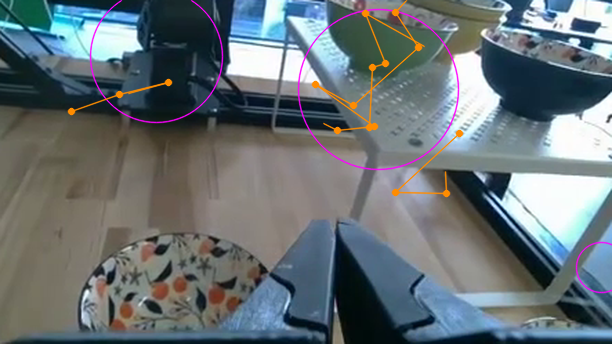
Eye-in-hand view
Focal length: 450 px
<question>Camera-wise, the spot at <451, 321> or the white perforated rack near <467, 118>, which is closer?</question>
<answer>The spot at <451, 321></answer>
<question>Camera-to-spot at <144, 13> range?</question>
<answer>Approx. 52.5 cm</answer>
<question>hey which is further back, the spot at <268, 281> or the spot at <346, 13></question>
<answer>The spot at <346, 13></answer>
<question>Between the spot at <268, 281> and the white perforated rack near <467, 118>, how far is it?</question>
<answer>Approx. 32.2 cm</answer>
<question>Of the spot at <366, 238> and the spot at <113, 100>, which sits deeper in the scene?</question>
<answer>The spot at <113, 100></answer>
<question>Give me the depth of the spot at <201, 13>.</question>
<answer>Approx. 52.1 cm</answer>
